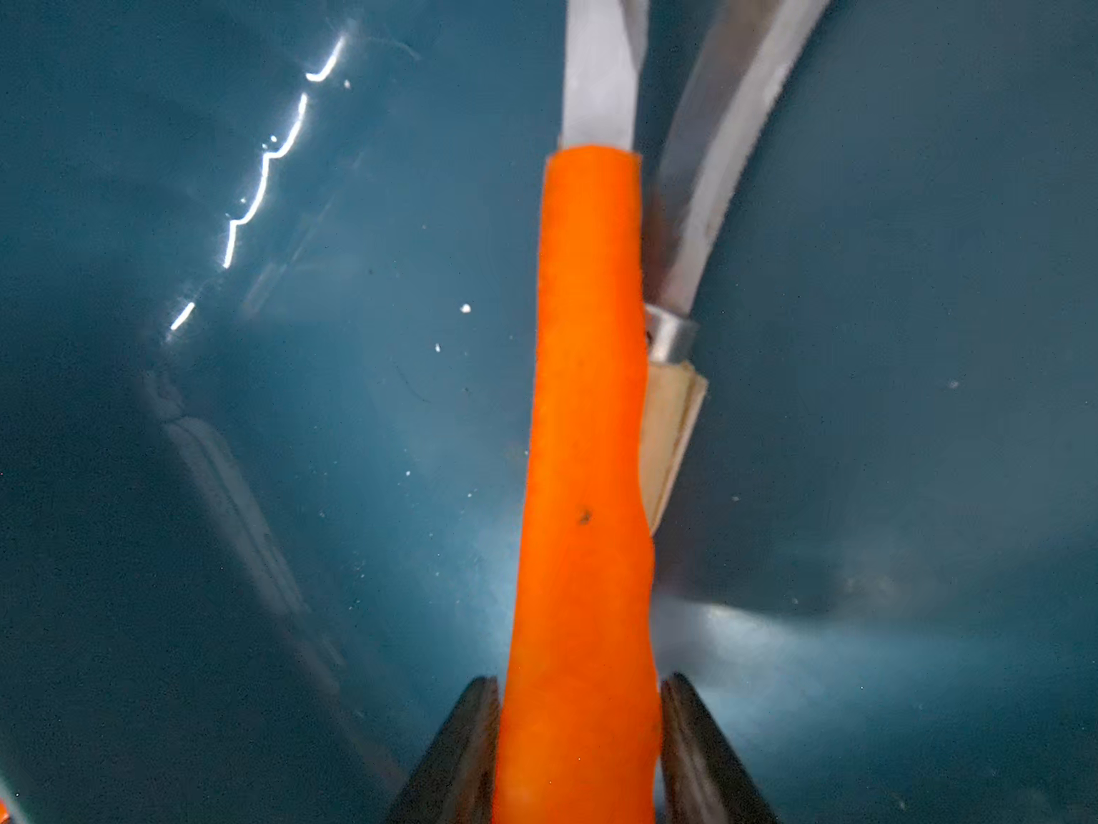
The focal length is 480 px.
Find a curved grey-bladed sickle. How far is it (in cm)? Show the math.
Position in the image: (760, 31)
Endpoints: (672, 121), (749, 156)
Size in pixels = √((749 − 672)² + (156 − 121)²) = 85 px
Physical size ≈ 1.4 cm
Distance from the camera = focal length × physical size / size in pixels = 480 × 1.4 / 85 = 7.9 cm
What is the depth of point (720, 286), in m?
0.095
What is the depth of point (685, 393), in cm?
8.5
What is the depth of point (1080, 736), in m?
0.090
